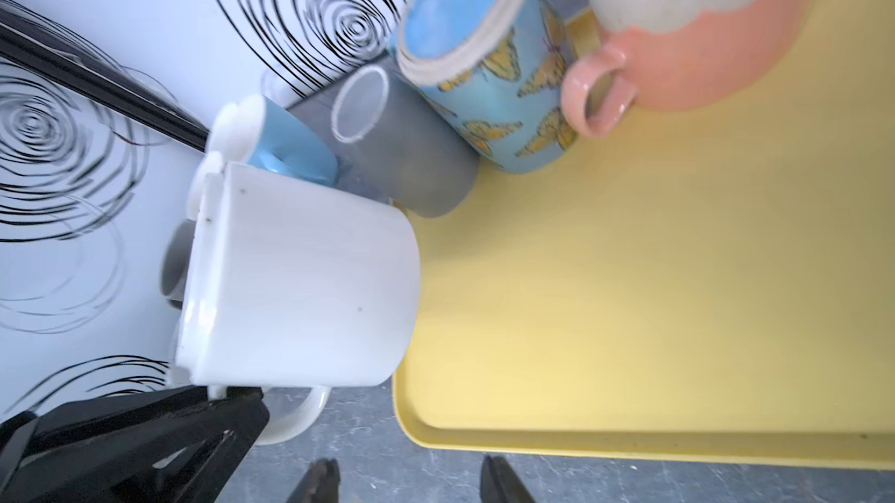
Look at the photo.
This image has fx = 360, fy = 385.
A vertical line starts at the photo's centre and slides sideways. To cross the peach mug at (686, 33) before reaching a side edge, which way should it slide, right or left?
(A) left
(B) right
B
Would a stick that only spans the distance from the camera to the peach mug at (686, 33) be long enough to touch the grey mug at (402, 139) from the camera?
(A) yes
(B) no
B
Turn the picture a quarter turn counterclockwise: would the butterfly mug at (490, 60) be below or above the peach mug at (686, 33)?
(A) above
(B) below
B
Which of the grey mug at (402, 139) or the peach mug at (686, 33) would a wiper moving downward from the image's top border reach sooner?
(A) the peach mug
(B) the grey mug
A
Working up from the photo's lower edge, would the grey mug at (402, 139) be met later than the peach mug at (686, 33)?
(A) no
(B) yes
A
